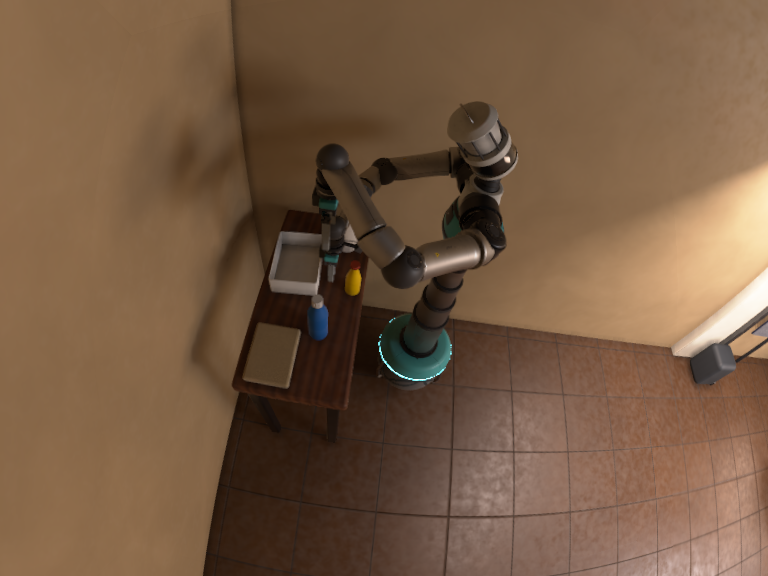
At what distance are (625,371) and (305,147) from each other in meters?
2.56

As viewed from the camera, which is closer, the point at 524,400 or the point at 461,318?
the point at 524,400

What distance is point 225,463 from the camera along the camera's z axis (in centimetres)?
167.1

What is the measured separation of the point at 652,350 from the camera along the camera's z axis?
2.45 m

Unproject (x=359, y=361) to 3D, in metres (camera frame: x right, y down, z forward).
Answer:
(-0.141, 0.423, 2.119)

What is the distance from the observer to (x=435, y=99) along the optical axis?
3.913 ft

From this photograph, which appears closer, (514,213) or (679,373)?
(514,213)

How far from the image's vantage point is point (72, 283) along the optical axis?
57.2 centimetres

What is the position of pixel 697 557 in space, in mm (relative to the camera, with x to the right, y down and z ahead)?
(2244, 1929, 1484)

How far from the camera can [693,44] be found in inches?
30.81

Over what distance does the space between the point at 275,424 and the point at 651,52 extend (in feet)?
7.23

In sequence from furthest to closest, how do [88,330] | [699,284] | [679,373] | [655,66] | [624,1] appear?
[679,373], [699,284], [655,66], [624,1], [88,330]

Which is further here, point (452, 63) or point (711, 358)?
point (711, 358)

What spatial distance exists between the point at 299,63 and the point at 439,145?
23.84 inches

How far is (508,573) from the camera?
59.17 inches

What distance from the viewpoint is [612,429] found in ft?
6.70

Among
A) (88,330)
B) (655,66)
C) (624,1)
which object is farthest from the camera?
(655,66)

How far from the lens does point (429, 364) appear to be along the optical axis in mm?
1735

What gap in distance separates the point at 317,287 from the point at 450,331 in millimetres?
1188

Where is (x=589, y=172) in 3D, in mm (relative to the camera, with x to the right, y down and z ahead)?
(855, -481, 1344)

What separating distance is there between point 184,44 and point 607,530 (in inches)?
117.70

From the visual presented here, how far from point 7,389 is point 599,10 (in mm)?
1744

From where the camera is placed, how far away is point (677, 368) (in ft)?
7.81
